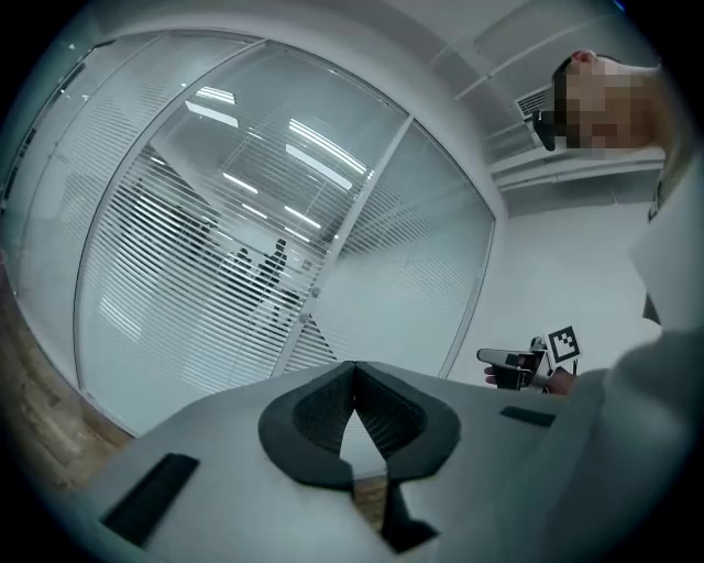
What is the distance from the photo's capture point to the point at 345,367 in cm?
9.5

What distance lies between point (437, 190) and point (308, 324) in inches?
40.12

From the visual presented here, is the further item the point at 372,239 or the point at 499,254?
the point at 499,254

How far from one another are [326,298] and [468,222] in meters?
1.08

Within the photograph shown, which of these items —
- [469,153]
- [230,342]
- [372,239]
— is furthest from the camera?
[469,153]

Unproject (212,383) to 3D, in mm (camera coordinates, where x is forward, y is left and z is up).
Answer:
(477, 560, -413)

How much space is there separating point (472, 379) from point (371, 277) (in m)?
0.98

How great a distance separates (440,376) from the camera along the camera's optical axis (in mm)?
958

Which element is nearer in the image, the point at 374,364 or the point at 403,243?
the point at 374,364

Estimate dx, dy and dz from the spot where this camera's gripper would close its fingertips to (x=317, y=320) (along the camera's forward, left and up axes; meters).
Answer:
(0.537, 0.153, -0.110)

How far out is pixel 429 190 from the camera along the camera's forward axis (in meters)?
0.84

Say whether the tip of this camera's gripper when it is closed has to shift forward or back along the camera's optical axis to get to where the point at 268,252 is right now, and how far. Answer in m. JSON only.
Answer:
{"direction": "forward", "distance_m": 0.453}

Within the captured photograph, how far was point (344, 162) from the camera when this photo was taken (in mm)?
646

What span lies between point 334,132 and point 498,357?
0.97 metres

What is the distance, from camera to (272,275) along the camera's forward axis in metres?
0.57

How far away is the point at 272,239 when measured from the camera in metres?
0.56

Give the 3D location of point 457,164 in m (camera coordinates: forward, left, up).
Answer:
(0.947, -0.753, 0.844)

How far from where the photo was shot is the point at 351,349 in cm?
70.7

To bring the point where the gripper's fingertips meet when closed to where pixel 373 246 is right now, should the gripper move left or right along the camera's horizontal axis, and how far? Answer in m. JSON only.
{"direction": "right", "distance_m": 0.080}

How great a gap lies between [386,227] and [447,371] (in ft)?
3.41

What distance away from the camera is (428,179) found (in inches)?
33.02

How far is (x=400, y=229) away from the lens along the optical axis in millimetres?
778

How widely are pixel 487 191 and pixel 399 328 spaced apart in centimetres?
142.4

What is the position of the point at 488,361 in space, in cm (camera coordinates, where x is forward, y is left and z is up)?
(23.4, -24.6, -14.8)

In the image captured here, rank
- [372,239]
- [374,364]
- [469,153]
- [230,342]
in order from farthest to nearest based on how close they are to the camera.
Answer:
[469,153] > [372,239] > [230,342] > [374,364]

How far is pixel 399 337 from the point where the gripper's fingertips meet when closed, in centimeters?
77.1

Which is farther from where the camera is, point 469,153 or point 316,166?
point 469,153
